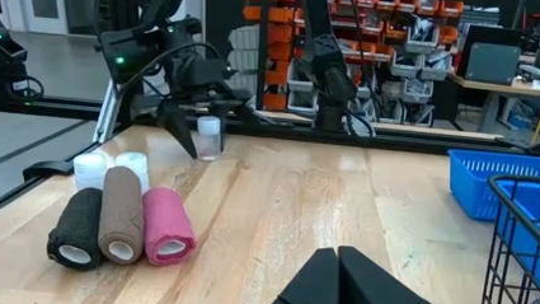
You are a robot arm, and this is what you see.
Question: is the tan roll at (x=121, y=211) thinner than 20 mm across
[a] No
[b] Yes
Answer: [a] No

